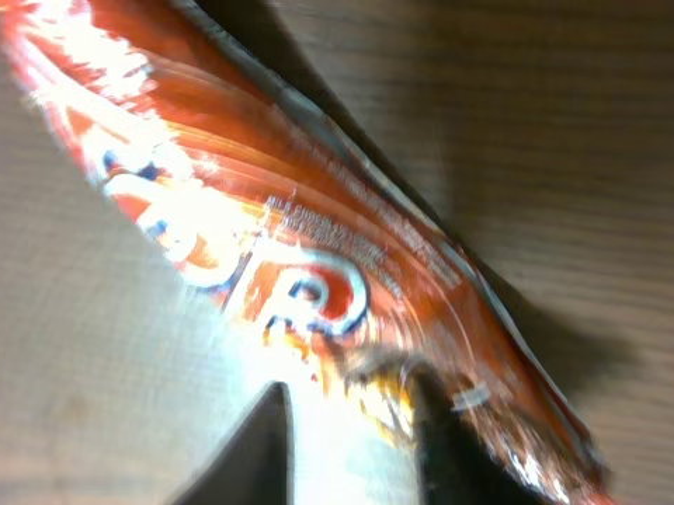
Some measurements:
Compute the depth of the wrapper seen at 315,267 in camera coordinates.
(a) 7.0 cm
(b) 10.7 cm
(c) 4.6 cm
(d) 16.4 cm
(b) 10.7 cm
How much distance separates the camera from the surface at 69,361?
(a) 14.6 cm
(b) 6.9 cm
(a) 14.6 cm
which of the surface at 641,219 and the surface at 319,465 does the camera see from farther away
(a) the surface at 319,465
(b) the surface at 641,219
(a) the surface at 319,465
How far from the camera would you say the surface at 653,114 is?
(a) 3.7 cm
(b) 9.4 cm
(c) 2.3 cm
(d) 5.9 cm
(b) 9.4 cm
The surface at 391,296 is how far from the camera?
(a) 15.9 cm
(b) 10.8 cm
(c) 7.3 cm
(b) 10.8 cm
